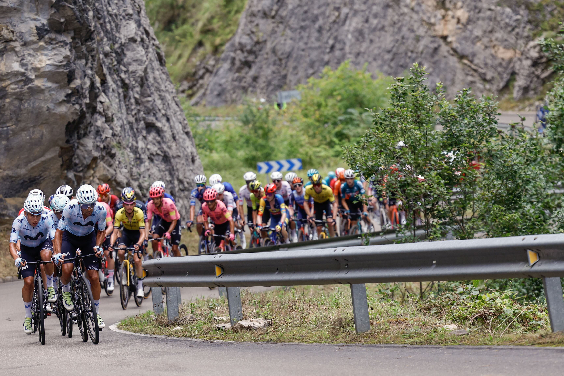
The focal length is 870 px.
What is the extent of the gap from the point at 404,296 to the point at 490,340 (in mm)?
4537

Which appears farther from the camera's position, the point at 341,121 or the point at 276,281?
the point at 341,121

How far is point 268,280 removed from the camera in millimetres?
9508

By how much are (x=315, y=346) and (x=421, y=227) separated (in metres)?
5.93

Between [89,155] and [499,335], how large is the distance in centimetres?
2031

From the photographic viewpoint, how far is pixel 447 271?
8.04m

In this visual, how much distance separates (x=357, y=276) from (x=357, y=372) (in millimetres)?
1758

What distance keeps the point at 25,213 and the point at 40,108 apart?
14334 mm

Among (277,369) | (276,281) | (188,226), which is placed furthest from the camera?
(188,226)

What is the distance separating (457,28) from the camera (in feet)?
192

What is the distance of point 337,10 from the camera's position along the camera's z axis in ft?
197

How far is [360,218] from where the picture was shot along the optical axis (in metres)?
22.6

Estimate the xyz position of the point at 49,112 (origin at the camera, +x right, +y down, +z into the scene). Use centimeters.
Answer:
(-675, -221, 2497)

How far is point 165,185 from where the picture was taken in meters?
32.4

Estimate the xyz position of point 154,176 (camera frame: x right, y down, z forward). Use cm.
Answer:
(-461, -43, 3112)

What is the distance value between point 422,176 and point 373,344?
5.34 meters

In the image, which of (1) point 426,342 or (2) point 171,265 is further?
(2) point 171,265

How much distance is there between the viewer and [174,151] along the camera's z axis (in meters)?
33.4

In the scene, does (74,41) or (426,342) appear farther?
(74,41)

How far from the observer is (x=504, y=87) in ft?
188

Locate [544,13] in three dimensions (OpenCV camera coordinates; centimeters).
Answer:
(1680, -1116, 5655)

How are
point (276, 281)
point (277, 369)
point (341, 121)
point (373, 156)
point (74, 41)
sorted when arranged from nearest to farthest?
point (277, 369) < point (276, 281) < point (373, 156) < point (74, 41) < point (341, 121)

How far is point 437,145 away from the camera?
13.4 m
